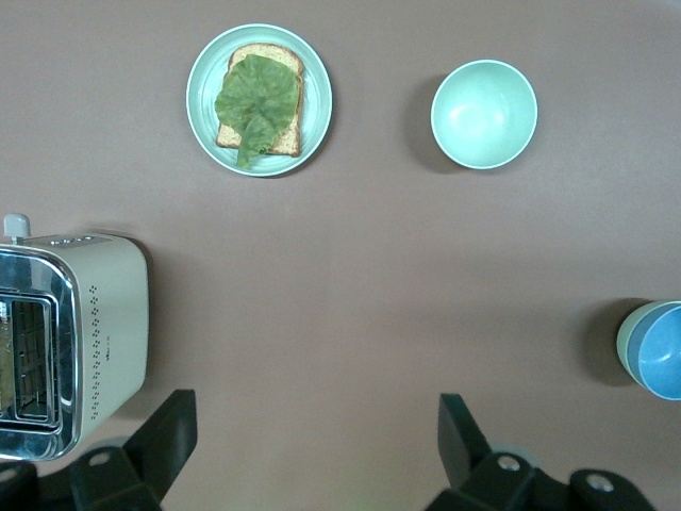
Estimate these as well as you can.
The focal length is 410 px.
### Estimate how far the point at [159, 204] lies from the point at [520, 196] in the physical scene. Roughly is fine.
53cm

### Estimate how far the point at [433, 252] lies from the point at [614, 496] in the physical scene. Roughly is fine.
52cm

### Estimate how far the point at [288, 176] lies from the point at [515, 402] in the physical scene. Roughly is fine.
49cm

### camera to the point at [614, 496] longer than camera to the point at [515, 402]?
No

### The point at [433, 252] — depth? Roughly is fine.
60cm

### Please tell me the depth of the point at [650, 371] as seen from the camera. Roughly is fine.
59cm

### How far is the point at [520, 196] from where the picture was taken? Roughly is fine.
59cm

